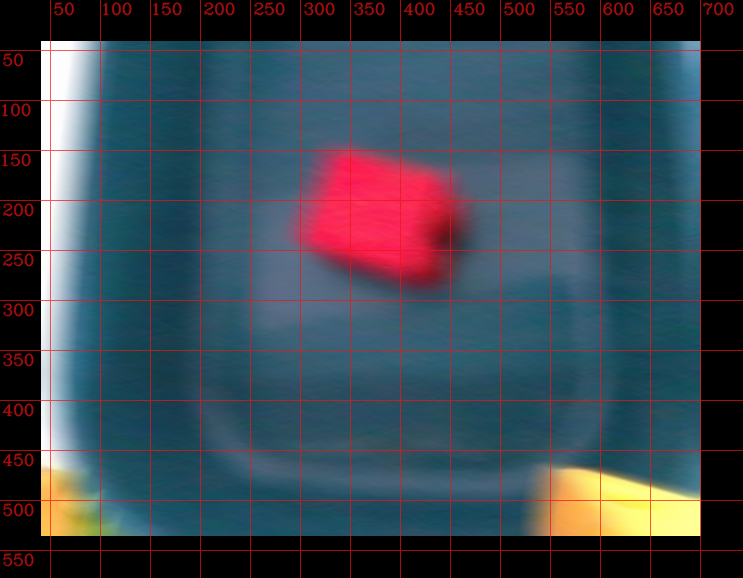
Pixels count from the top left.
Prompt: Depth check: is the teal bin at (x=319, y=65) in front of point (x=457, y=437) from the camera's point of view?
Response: No.

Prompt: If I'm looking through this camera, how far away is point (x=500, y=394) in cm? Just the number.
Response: 20.5

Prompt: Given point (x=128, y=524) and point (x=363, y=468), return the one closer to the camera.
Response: point (x=128, y=524)

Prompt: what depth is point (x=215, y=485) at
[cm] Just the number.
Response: 18.8

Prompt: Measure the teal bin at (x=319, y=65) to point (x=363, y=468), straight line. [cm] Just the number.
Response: 15.0

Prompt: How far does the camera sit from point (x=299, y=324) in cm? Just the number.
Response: 22.4

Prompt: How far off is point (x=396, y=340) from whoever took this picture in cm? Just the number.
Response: 21.5

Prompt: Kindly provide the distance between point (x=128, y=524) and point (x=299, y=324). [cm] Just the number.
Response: 9.1

